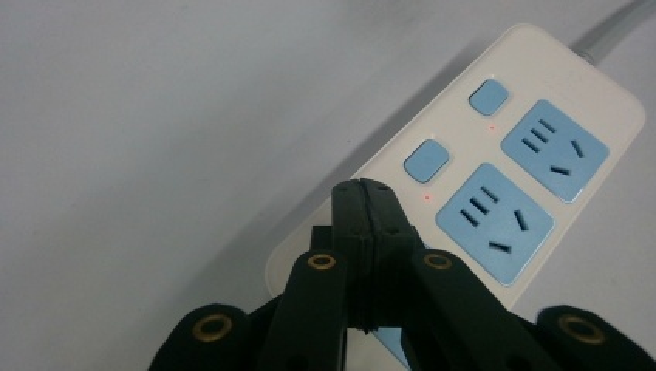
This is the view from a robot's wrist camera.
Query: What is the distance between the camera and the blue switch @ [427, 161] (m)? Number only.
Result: 0.128
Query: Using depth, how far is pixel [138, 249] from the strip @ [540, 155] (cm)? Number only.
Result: 16.8
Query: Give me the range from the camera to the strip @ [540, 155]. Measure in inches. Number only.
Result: 5.2
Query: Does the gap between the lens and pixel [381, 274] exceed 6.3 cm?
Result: Yep.
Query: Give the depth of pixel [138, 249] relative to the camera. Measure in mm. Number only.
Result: 139
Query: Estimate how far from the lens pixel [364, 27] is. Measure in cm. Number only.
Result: 18.5
